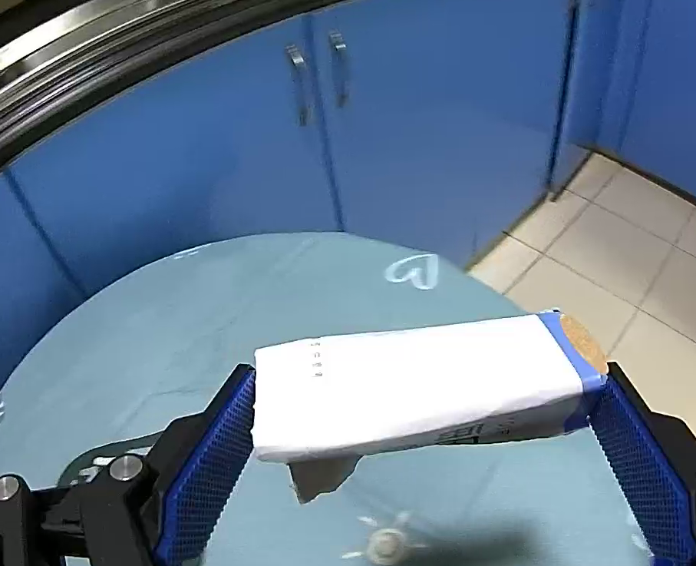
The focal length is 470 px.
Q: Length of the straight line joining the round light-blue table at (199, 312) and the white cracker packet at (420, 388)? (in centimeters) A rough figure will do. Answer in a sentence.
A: The round light-blue table at (199, 312) and the white cracker packet at (420, 388) sit about 34 cm from each other.
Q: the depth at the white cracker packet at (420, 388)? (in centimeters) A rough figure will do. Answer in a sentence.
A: From the lens, the white cracker packet at (420, 388) is about 10 cm away.
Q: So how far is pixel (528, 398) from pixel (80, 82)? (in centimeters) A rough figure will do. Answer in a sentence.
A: The vector from pixel (528, 398) to pixel (80, 82) has a length of 47 cm.
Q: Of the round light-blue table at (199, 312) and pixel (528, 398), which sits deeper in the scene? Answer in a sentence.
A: For the round light-blue table at (199, 312) versus pixel (528, 398), the deeper object is the round light-blue table at (199, 312).
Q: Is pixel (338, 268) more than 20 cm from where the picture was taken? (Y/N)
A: Y
